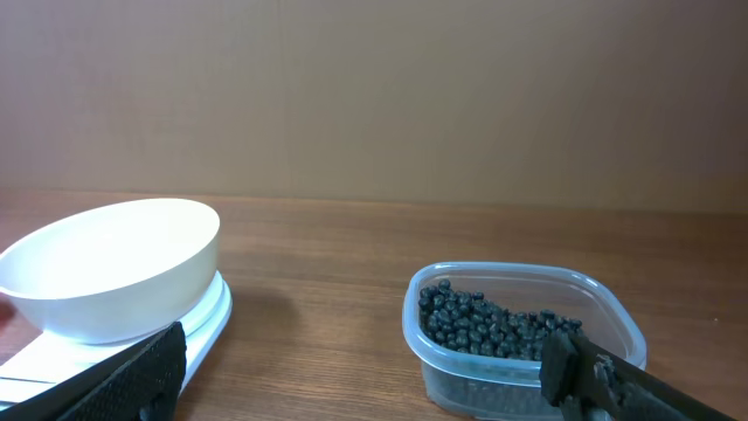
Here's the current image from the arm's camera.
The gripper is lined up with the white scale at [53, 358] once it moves 260 mm left and 167 mm down.
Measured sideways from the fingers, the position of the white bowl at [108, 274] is 259 mm left.
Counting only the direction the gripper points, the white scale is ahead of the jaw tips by 155 mm.
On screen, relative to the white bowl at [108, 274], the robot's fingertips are lower.
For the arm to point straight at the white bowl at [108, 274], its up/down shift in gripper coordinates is 140 mm down.
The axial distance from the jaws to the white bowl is 236 mm.
